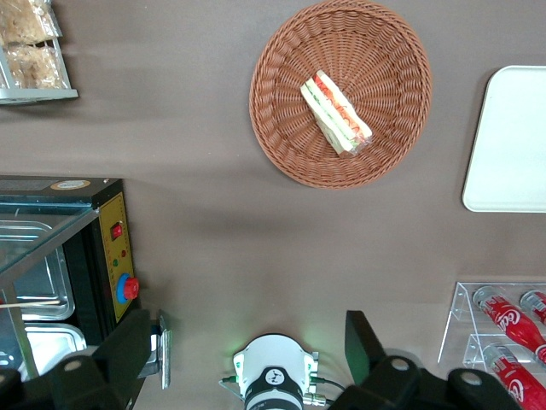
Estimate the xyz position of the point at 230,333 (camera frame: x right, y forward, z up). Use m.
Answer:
(-0.103, 0.764, -0.287)

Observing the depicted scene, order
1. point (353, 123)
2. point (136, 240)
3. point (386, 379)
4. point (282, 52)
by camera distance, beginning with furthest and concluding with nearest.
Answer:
point (136, 240) > point (282, 52) > point (353, 123) > point (386, 379)

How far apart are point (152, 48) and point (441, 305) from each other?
78.3 cm

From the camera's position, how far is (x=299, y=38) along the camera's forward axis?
0.530 m

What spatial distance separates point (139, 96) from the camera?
0.582 metres

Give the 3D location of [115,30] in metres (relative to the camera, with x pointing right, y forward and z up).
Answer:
(-0.265, 0.545, 0.297)

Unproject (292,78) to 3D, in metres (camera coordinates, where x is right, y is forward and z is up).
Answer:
(0.029, 0.561, 0.223)

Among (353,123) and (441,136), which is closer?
(353,123)

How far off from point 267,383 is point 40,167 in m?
0.597

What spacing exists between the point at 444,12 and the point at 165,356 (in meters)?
0.835

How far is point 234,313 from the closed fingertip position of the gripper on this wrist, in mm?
613

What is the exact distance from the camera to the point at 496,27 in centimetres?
55.0

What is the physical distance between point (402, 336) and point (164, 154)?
2.180 feet

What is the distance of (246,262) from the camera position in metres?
0.700

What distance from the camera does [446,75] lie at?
0.575 m

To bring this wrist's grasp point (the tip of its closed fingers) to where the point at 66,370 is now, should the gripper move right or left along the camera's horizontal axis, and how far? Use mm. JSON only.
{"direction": "left", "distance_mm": 52}

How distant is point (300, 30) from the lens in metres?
0.514

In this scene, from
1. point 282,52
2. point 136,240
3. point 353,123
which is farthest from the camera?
point 136,240

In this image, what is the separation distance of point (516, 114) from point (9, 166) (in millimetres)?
944

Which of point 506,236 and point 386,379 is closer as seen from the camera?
point 386,379

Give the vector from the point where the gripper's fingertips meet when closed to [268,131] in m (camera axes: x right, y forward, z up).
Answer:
(0.000, 0.405, 0.187)

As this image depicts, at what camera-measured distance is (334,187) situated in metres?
0.592

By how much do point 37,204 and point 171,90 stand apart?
28.4cm

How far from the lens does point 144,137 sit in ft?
1.989

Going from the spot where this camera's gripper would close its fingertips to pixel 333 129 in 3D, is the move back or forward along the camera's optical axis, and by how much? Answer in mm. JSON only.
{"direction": "forward", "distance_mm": 340}

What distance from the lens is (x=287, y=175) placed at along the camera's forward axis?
22.76 inches
